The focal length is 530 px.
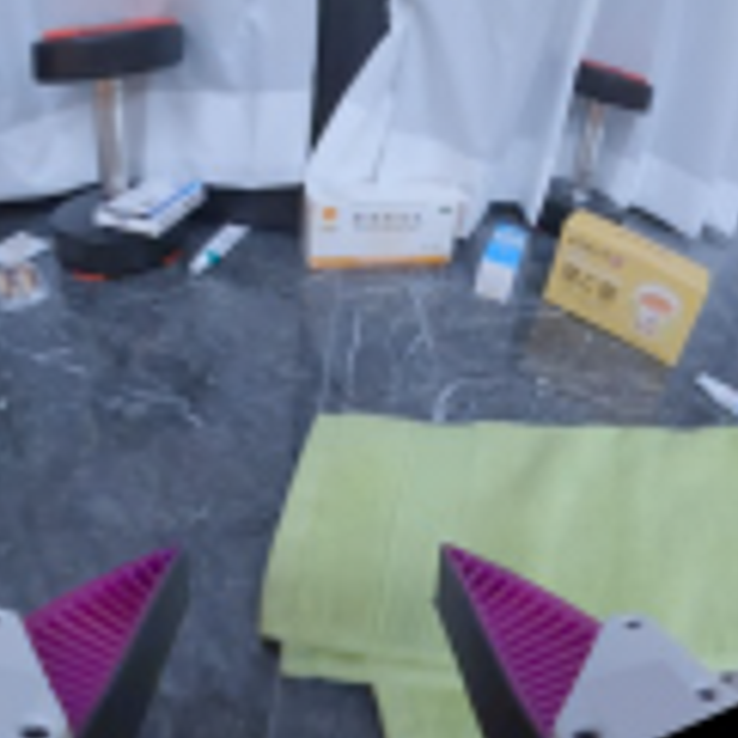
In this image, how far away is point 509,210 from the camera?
766mm

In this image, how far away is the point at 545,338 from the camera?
0.517 meters

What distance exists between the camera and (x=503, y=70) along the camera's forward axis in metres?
0.503

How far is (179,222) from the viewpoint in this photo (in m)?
0.528

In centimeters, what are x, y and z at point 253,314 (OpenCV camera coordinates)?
(-10.7, -5.1, 48.8)

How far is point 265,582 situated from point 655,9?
874mm

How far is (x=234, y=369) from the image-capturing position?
1.398 ft

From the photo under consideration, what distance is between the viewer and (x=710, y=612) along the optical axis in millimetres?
261

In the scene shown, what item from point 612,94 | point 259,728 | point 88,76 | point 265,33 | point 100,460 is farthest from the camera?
point 612,94

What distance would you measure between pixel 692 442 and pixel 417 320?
28.0cm

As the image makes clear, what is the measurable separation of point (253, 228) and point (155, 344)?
246mm

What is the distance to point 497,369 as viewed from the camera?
468mm

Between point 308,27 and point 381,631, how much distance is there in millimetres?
535

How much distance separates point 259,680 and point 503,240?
1.676ft

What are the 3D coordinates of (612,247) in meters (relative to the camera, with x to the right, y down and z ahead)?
(0.252, -0.122, 0.497)

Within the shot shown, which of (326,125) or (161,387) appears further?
(326,125)

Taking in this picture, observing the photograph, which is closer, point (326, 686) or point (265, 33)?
point (326, 686)

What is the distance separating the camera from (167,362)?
42.2 centimetres

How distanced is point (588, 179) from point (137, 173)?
0.642 m

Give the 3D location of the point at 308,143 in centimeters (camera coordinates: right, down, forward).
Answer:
(-6.3, -24.6, 54.4)

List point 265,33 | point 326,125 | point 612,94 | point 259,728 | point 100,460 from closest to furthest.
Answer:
point 259,728 → point 100,460 → point 265,33 → point 326,125 → point 612,94

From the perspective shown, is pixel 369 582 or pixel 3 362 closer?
pixel 369 582

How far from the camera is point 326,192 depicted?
1.762 ft
